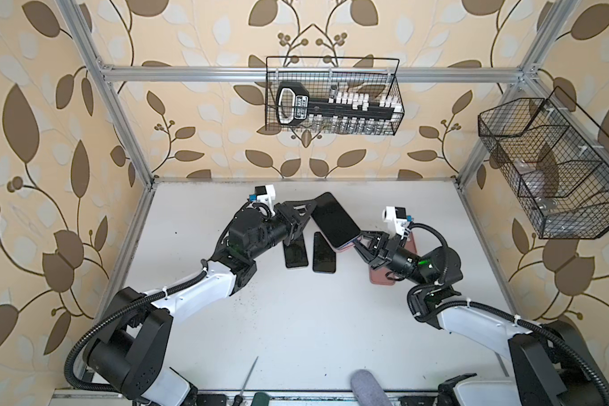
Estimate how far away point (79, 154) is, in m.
0.87
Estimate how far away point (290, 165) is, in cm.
121.3
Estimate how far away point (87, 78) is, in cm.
91.6
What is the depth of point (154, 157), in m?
1.19
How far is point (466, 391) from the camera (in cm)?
63.7
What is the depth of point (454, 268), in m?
0.62
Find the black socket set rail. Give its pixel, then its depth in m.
(294, 103), 0.842 m
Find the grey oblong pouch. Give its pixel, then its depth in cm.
(373, 402), 73.4 cm
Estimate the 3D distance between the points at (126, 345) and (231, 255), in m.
0.26
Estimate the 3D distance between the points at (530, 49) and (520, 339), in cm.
81.3
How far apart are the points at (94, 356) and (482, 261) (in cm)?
103.3
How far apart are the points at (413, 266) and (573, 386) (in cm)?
29.9
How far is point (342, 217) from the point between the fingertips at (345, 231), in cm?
3.3
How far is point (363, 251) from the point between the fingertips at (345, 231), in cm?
5.9
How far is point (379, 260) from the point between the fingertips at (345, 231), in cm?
9.5
